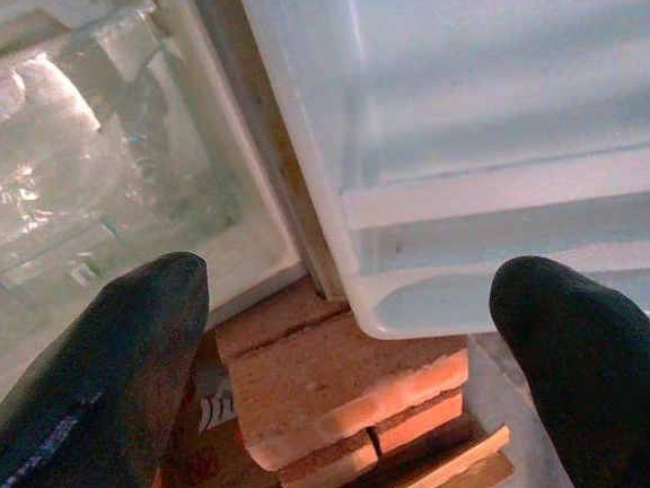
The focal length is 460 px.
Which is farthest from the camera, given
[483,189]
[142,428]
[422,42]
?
[422,42]

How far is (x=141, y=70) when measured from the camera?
0.38m

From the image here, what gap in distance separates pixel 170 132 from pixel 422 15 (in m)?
0.27

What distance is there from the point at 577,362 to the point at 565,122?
25.2 cm

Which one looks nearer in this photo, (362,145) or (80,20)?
(362,145)

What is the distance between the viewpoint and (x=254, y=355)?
450 mm

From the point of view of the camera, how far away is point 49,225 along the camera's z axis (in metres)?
0.43

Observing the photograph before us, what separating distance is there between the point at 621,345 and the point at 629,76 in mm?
261

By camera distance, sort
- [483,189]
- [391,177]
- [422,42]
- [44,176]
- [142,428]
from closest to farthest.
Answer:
1. [142,428]
2. [483,189]
3. [422,42]
4. [391,177]
5. [44,176]

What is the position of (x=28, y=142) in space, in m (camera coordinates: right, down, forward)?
(-0.244, -0.083, 0.381)

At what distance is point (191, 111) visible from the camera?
424 millimetres

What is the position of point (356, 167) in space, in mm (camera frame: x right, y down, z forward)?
(18, -43, 262)

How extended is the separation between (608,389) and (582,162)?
0.565 ft

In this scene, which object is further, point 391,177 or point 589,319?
point 391,177

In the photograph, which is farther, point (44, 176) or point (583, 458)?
point (44, 176)

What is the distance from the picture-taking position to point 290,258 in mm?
453

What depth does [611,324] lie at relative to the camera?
2.62 inches

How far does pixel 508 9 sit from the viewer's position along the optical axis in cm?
24.2

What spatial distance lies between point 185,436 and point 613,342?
656 millimetres

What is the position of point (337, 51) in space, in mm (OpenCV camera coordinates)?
(7, -100, 241)

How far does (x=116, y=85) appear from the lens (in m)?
0.38

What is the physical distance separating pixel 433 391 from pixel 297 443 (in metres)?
0.14

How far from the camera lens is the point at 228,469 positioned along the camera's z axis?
0.58 meters
